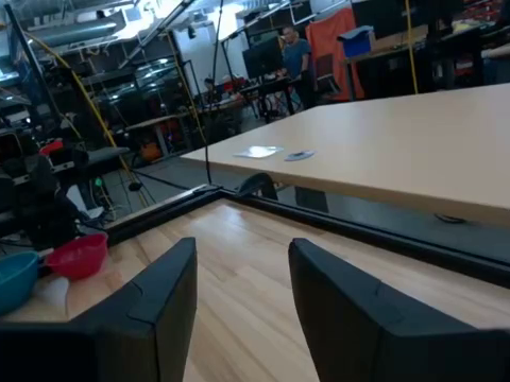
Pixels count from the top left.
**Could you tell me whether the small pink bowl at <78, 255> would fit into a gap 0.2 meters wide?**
yes

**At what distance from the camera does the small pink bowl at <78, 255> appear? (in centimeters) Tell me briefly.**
The depth of the small pink bowl at <78, 255> is 65.5 centimeters.

